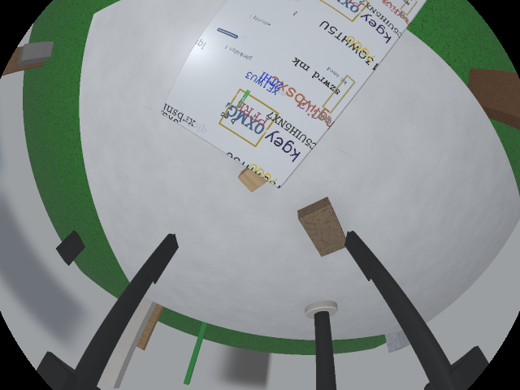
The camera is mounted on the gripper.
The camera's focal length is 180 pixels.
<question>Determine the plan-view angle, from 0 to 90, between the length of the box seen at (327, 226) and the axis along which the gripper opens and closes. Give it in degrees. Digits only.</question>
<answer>58</answer>
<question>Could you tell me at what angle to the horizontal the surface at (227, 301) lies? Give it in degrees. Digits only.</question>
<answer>0</answer>
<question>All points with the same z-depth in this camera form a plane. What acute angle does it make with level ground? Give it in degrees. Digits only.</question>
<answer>30</answer>
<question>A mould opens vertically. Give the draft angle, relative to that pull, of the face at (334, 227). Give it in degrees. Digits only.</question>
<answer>89</answer>
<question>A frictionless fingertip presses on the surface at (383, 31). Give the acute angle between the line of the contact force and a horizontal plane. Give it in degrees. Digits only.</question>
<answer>90</answer>
